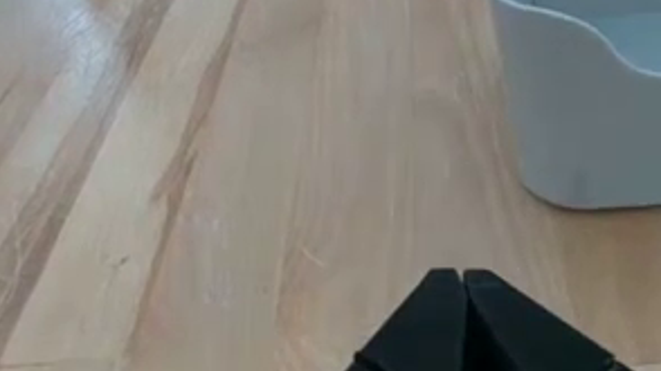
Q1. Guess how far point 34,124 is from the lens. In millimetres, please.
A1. 341 millimetres.

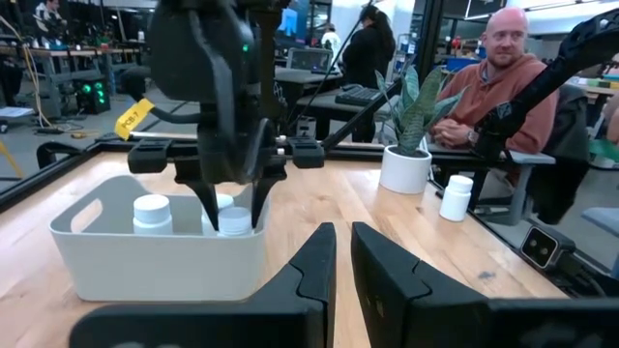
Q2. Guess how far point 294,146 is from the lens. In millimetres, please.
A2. 333 millimetres.

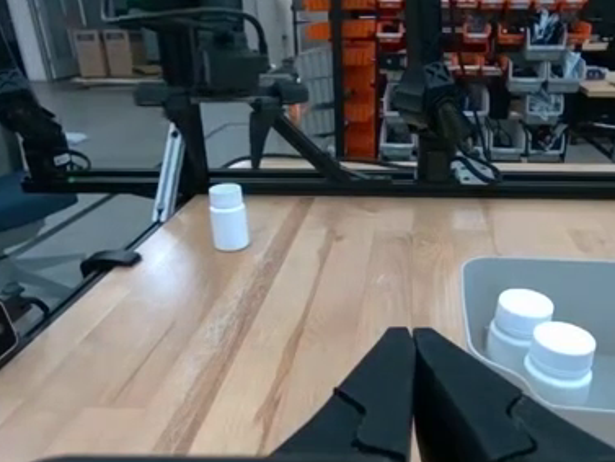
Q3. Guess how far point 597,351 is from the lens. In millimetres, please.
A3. 374 millimetres.

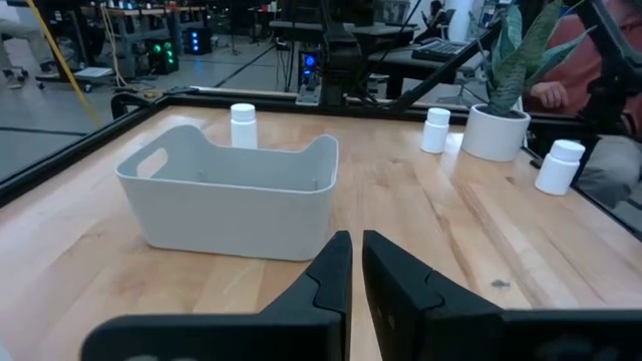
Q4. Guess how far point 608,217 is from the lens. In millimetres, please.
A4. 420 millimetres.

